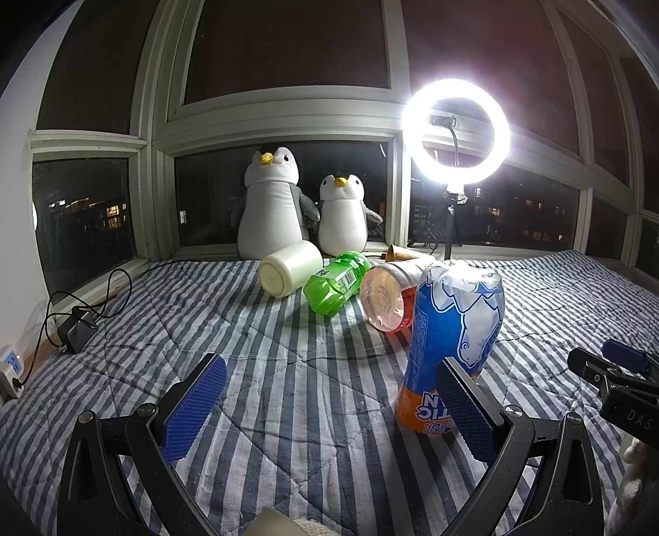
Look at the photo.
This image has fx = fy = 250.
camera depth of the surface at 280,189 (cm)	53.9
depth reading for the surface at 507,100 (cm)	51.5
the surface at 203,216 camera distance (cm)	69.4
